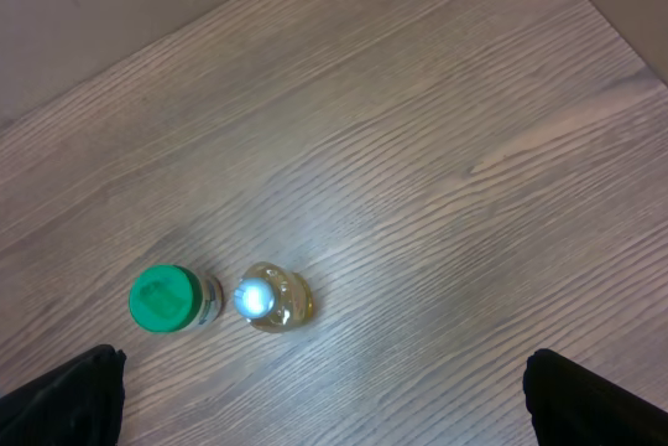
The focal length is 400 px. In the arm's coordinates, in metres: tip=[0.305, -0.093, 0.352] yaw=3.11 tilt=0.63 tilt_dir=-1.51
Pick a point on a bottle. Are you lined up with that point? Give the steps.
Bottle: at (272, 299)
Going straight down, the gripper lands at: (356, 317)
Offset right in the image: about -0.075 m
Offset up in the image: about 0.018 m
Image right, in the arm's axes = (cos(yaw), sin(yaw)) = (cos(3.11), sin(3.11)) = (-1.000, 0.032)
Image up, in the arm's axes = (-sin(yaw), cos(yaw)) = (-0.032, -1.000)
Move = offset right * image right + offset up * image up = -0.075 * (-1.000, 0.032) + 0.018 * (-0.032, -1.000) = (0.074, -0.020) m
New position = tip + move = (0.305, -0.093) + (0.074, -0.020) = (0.379, -0.113) m
Length of the move = sqrt(0.074^2 + (-0.020)^2) = 0.077 m
Lined up (within 0.02 m)? 0.077 >= 0.02, so no
